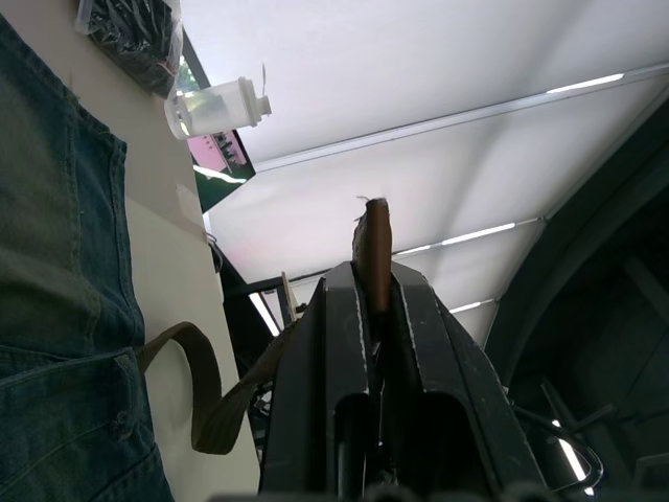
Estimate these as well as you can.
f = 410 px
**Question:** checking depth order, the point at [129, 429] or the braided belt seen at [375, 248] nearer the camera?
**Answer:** braided belt seen at [375, 248]

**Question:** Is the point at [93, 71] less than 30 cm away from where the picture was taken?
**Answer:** no

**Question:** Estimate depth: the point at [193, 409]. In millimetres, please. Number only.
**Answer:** 406

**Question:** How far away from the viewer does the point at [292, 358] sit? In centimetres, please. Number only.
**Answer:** 6.6

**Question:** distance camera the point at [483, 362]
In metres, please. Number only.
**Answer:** 0.064

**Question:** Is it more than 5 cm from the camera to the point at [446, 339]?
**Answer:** yes

